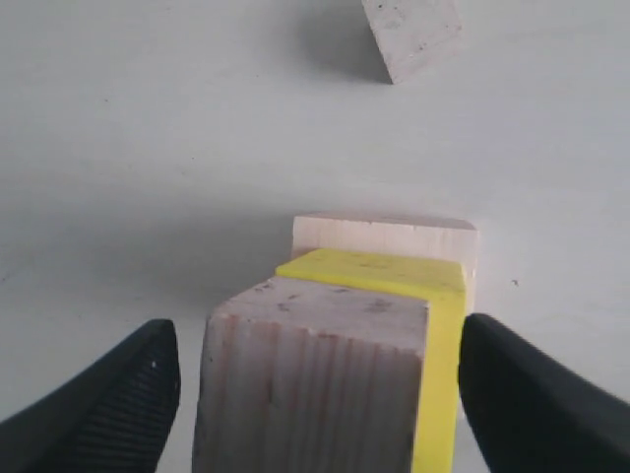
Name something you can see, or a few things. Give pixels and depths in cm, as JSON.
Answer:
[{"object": "smallest cube", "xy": [412, 37], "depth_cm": 24.0}]

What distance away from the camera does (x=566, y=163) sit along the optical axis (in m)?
0.261

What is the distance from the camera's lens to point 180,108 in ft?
1.049

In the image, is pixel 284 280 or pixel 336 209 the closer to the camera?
pixel 284 280

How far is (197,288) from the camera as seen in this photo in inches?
12.68

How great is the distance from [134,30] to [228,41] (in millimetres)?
70

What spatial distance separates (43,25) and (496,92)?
0.309 m

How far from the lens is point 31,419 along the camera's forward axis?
0.076m

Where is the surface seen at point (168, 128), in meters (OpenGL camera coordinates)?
(-0.096, 0.058, -0.323)

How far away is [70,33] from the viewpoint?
34.1 cm

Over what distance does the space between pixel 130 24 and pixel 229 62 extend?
78mm

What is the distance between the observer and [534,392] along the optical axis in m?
0.087

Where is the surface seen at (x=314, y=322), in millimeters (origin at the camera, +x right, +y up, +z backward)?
(0, -23, -106)

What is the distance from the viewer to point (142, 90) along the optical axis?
12.87 inches

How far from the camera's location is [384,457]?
9.6cm

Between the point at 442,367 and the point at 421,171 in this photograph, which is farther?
the point at 421,171

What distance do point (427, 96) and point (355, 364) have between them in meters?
0.213

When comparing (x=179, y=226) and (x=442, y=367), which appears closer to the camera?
(x=442, y=367)
